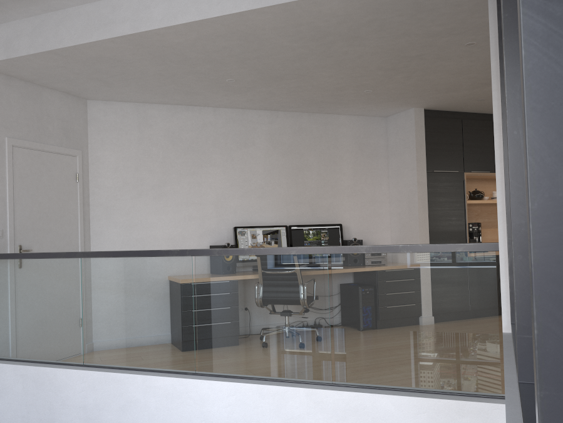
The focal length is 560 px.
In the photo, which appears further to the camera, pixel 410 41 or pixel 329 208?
pixel 329 208

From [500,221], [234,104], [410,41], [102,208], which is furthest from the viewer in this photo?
[234,104]

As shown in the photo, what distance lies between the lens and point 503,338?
296 cm

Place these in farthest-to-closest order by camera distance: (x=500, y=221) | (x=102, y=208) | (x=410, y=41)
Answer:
(x=102, y=208), (x=410, y=41), (x=500, y=221)

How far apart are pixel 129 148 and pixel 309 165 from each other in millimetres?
2217

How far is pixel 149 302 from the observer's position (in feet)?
13.5

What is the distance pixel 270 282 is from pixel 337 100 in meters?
3.30

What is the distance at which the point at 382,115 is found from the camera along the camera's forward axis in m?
7.40

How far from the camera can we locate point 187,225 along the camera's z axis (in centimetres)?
635

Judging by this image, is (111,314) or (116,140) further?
(116,140)

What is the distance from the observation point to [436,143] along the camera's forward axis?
7097 millimetres

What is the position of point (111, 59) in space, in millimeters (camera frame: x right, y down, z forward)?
(-1432, -1278, 4668)

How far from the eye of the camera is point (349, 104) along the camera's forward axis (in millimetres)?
6699

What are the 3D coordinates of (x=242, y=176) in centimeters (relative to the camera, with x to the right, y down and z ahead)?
(-47, -42, 665)

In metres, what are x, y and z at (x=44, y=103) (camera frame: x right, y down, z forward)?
(-2.32, -1.05, 5.39)

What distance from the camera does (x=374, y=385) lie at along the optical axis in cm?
348

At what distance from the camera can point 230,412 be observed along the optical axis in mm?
3726

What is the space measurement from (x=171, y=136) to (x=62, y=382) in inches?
120

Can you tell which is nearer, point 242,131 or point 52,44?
point 52,44

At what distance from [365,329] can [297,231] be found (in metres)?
3.33

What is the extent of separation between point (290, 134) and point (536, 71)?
6202 mm

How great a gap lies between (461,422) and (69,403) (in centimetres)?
287

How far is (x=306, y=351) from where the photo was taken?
365 centimetres
